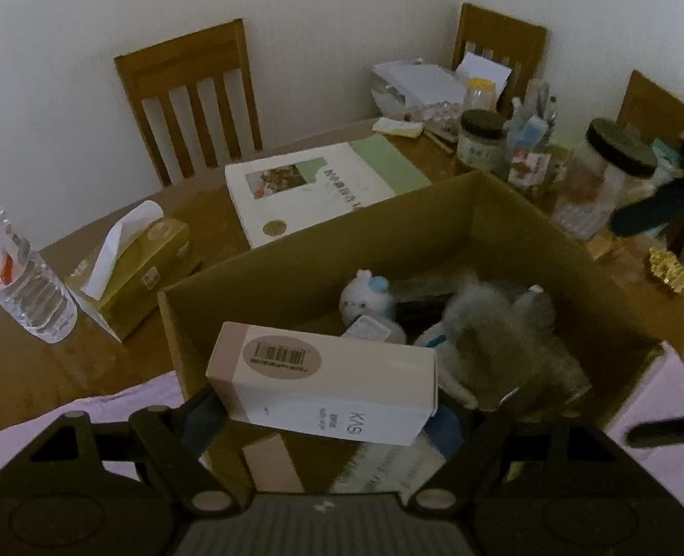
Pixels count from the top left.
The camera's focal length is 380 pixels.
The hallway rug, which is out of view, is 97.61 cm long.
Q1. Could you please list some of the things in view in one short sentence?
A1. There are wooden chairs, a table, an open box, a carton with a barcode, soft toys, tissues, a bottle and some jars.

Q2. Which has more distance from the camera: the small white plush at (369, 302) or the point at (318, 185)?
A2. the point at (318, 185)

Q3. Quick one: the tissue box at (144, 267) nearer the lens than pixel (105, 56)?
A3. yes

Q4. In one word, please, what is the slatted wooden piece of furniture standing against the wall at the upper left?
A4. Chair

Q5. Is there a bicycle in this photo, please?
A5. No, there isn't.

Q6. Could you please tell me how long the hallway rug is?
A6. The hallway rug is 97.61 cm long.

